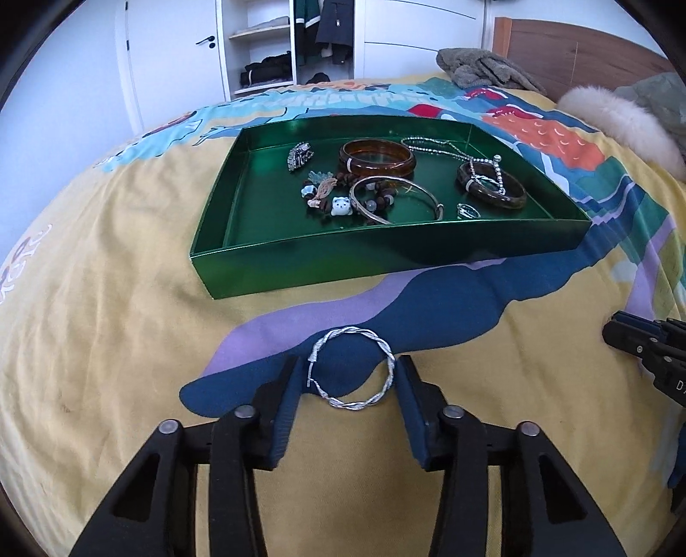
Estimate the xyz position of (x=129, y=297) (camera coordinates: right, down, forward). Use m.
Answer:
(-0.154, 0.004, 0.138)

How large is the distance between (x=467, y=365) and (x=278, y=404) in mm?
85

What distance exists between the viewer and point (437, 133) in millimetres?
289

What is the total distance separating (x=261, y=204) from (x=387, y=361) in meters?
0.153

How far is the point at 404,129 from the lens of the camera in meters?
0.281

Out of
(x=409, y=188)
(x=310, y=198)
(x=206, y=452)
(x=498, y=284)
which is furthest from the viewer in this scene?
(x=409, y=188)

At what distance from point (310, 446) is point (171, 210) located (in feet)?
0.744

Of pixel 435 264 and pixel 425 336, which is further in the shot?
pixel 435 264

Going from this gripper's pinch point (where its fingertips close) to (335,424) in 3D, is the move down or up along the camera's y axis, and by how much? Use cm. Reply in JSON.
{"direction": "down", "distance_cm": 2.0}

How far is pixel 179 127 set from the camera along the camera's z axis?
0.448m

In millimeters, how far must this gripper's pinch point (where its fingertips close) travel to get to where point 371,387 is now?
26

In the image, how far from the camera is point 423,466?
0.063 metres

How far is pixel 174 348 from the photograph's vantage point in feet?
0.387

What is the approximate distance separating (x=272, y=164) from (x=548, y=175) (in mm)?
330

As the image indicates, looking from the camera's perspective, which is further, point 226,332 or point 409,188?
point 409,188

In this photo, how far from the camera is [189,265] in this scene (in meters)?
0.152

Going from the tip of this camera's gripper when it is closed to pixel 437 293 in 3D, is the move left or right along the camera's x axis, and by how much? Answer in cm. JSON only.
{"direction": "right", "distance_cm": 4.8}

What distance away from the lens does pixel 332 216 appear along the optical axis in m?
0.180

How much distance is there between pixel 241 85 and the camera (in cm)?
114.0

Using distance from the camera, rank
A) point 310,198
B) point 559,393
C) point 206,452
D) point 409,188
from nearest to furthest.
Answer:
point 206,452 < point 559,393 < point 310,198 < point 409,188

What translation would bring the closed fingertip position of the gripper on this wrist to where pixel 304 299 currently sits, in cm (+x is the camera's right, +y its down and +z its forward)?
(-2.3, -3.1, 0.5)

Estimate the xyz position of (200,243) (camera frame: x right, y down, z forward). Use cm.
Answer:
(-7.9, -2.6, 12.4)

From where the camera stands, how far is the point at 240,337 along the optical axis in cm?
12.2

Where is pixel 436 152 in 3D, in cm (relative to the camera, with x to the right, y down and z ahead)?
(10.2, -16.4, 26.7)

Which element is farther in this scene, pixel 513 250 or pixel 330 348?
pixel 513 250

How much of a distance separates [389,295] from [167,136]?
1.994 feet

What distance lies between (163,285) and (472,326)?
18.8cm
